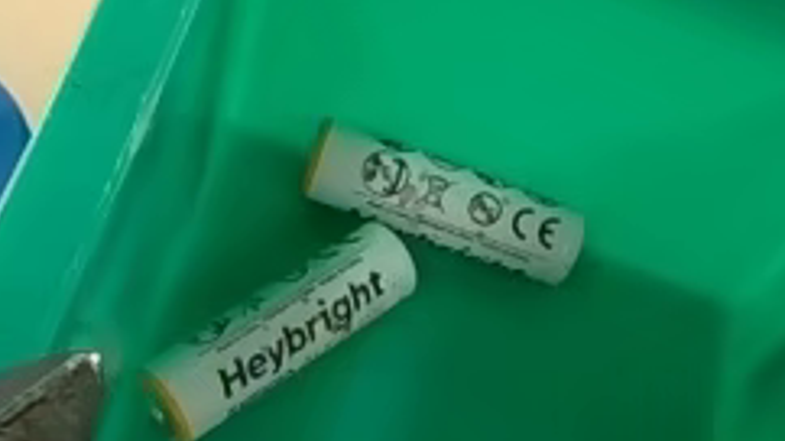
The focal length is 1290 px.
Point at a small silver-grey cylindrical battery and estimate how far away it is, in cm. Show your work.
Pixel: (358, 173)
Endpoints: (311, 154), (579, 253)
Size in pixels = √((579 - 311)² + (253 - 154)²) = 286 px
True size ≈ 5.1 cm
Distance = focal length × true size / size in pixels = 1290 × 5.1 / 286 = 23.0 cm
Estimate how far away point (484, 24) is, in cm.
20.2
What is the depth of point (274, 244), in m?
0.229
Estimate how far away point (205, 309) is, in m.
0.220
